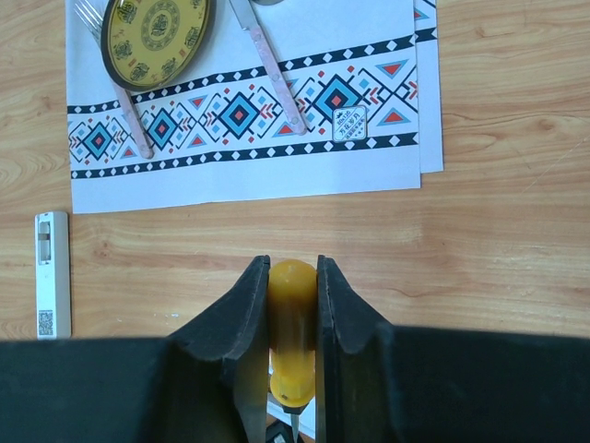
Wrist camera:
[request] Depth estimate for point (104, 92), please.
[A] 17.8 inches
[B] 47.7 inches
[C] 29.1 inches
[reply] A
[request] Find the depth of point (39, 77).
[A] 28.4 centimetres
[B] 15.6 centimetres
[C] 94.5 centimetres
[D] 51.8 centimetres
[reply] D
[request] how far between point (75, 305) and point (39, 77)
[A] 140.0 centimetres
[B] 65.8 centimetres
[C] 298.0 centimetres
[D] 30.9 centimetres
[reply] D
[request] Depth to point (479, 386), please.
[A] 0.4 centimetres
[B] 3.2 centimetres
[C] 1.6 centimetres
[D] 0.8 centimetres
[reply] B
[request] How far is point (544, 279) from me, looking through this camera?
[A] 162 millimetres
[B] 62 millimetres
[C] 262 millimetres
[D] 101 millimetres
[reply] C
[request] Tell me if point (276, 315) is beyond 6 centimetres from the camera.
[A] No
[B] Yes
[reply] B
